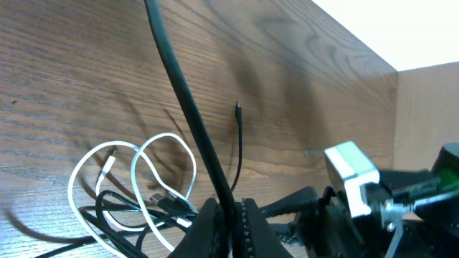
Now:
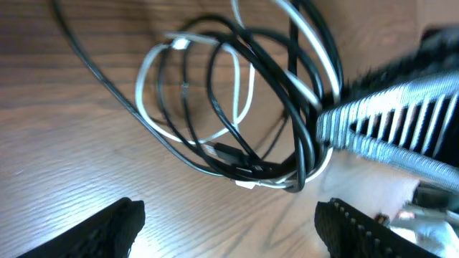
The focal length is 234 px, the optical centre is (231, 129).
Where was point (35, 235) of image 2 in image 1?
out of view
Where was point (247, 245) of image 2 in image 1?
out of view
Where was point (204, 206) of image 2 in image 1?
out of view
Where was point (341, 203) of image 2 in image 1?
on the gripper
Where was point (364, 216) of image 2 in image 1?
on the gripper
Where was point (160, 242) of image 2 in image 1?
out of view
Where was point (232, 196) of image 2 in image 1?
out of view
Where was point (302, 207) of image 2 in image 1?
out of view
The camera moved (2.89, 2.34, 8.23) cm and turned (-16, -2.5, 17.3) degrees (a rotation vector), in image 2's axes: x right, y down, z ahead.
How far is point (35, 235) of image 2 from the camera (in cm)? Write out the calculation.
Same point in image 1: out of view, so can't triangulate
Estimated depth ≈ 16.7 cm
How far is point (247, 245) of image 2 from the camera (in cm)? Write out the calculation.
Same point in image 1: out of view, so can't triangulate
Estimated depth ≈ 29.7 cm
